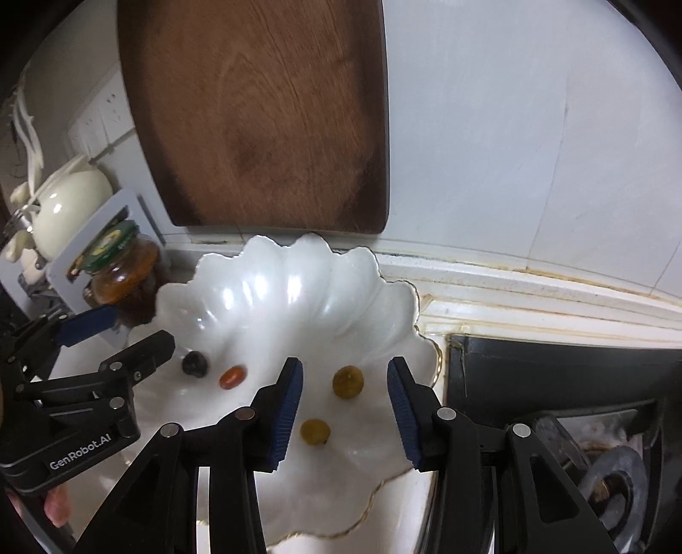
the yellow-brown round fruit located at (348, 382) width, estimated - 2.6 cm.
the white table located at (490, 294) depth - 25.9 cm.
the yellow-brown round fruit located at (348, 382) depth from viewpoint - 20.2 cm.
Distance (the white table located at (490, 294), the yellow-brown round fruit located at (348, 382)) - 18.2 cm.
